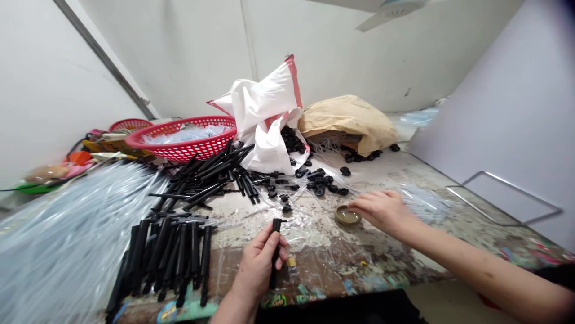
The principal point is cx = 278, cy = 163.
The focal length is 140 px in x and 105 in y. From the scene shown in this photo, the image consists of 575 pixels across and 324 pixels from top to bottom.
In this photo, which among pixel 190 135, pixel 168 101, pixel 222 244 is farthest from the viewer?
pixel 168 101

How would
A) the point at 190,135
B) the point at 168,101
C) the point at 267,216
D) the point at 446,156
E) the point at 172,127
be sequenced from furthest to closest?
the point at 168,101, the point at 172,127, the point at 190,135, the point at 446,156, the point at 267,216

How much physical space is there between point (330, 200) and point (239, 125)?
0.543 metres

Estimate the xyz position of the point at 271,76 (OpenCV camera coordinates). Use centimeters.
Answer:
(-3.0, -46.4, 57.5)

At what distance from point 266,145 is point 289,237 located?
1.123 ft

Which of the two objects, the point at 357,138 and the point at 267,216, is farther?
the point at 357,138

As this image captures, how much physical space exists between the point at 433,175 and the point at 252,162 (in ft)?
2.482

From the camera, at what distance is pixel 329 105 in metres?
0.872

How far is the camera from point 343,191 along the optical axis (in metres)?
0.468

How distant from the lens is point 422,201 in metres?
0.441

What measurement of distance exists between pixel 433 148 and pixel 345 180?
522 millimetres

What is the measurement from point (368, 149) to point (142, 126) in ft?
5.246

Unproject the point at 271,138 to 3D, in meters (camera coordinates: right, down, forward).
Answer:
(-0.024, -0.113, 0.474)

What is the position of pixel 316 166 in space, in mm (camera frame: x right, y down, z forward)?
(165, 13, 638)

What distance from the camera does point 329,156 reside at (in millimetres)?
713

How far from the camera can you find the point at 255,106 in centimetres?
57.7

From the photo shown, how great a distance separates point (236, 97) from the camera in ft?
2.066

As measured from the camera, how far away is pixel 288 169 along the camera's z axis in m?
0.504

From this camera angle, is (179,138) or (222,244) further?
(179,138)

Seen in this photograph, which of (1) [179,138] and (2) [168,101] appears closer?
(1) [179,138]

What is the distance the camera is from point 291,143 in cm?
71.4

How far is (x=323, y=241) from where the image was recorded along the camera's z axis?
327mm

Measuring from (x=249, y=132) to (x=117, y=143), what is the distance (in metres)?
0.984
